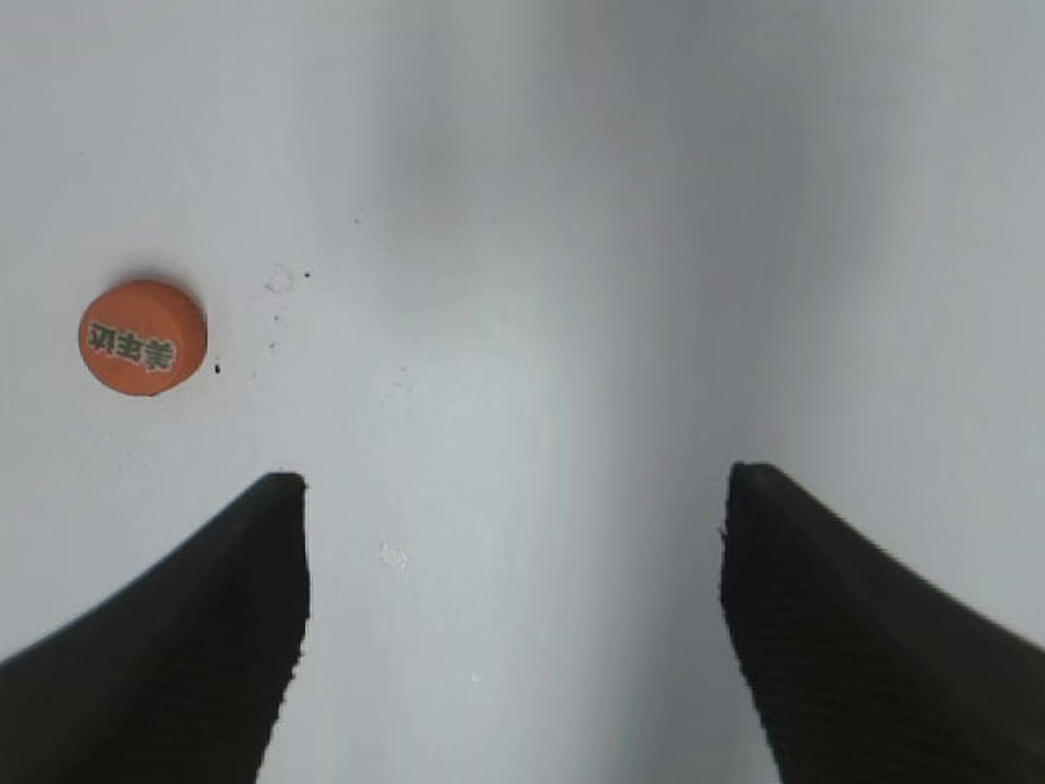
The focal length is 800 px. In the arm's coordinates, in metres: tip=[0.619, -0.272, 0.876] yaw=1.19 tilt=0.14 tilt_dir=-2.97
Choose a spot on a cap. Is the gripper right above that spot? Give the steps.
Cap: at (144, 338)
Going straight down, the gripper lands at: (537, 360)
Offset right in the picture ~ -0.095 m
Offset up in the picture ~ 0.007 m
Picture right, in the arm's axes = (cos(yaw), sin(yaw)) = (cos(1.19), sin(1.19)) = (0.372, 0.928)
Picture up, in the arm's axes = (-sin(yaw), cos(yaw)) = (-0.928, 0.372)
Move = offset right * picture right + offset up * picture up = -0.095 * (0.372, 0.928) + 0.007 * (-0.928, 0.372) = (-0.042, -0.086) m
New position = tip + move = (0.619, -0.272) + (-0.042, -0.086) = (0.577, -0.358) m
Distance to move = sqrt((-0.042)**2 + (-0.086)**2) = 0.096 m
Lined up (within 0.02 m)? 0.096 >= 0.02, so no
